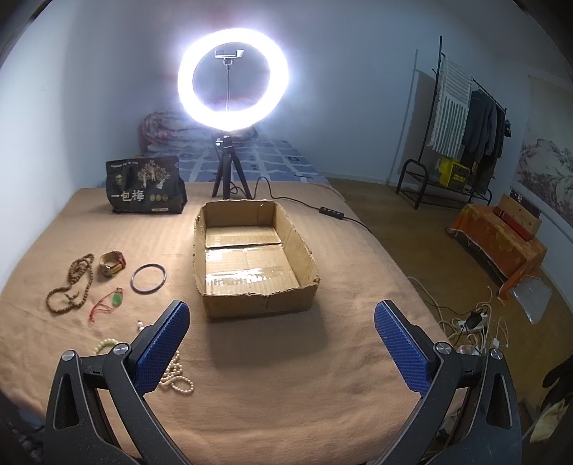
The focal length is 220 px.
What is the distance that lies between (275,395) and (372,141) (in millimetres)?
2143

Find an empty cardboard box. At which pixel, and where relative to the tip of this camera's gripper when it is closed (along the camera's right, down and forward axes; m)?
(252,257), offset (-0.058, 0.001, 0.287)

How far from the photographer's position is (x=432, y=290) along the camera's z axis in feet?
2.81

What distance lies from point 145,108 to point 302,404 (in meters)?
1.57

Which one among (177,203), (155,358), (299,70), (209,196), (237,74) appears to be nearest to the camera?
(155,358)

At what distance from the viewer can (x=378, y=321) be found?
99 millimetres

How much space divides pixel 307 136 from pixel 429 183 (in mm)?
1168

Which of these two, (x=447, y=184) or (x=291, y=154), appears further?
(x=447, y=184)

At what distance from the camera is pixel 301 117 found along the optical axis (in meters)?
1.62

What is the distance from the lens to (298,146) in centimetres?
177.3

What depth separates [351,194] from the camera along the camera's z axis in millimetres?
1714

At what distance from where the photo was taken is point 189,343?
25.7 centimetres

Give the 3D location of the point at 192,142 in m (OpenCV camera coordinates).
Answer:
(-0.531, -0.563, 1.138)

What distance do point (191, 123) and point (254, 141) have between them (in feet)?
1.32

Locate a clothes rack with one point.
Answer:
(462, 118)

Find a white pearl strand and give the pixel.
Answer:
(177, 375)

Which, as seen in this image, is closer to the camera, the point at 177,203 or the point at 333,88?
the point at 177,203

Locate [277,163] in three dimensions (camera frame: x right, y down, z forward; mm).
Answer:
(-22, -369, 1054)

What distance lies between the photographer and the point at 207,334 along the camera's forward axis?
27.5 centimetres

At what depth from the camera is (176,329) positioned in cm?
8.8
